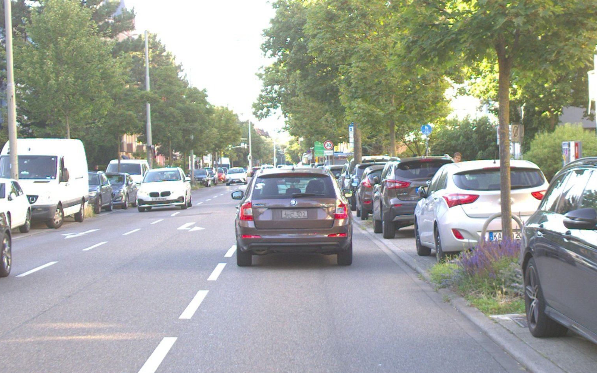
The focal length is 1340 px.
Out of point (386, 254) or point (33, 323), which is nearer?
point (33, 323)

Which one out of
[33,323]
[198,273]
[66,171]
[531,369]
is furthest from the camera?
[66,171]

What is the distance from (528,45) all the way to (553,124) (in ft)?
162

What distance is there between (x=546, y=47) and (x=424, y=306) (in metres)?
3.67

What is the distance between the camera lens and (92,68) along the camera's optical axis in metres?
45.4

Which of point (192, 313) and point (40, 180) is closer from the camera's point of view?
point (192, 313)

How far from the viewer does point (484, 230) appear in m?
18.1

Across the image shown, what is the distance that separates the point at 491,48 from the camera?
52.1 ft

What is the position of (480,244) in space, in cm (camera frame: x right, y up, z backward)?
(246, -78, -1814)

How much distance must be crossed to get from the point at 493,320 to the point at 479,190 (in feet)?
19.0

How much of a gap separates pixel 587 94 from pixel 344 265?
4506cm

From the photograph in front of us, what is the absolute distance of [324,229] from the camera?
1868cm

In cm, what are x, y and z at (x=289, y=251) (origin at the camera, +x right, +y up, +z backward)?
(-13, -91, -1878)

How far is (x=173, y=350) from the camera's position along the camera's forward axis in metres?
11.0

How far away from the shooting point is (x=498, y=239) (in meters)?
18.1

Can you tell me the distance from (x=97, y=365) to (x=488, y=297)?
5.37 meters

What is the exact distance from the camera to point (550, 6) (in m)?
15.2

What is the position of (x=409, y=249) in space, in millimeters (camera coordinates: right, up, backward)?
(1874, -1049, -22582)

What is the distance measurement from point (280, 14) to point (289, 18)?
40 centimetres

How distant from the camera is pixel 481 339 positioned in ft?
38.3

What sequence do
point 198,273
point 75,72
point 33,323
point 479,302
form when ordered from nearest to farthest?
point 33,323 → point 479,302 → point 198,273 → point 75,72

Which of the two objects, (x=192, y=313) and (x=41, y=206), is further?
(x=41, y=206)

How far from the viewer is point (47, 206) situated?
123 feet
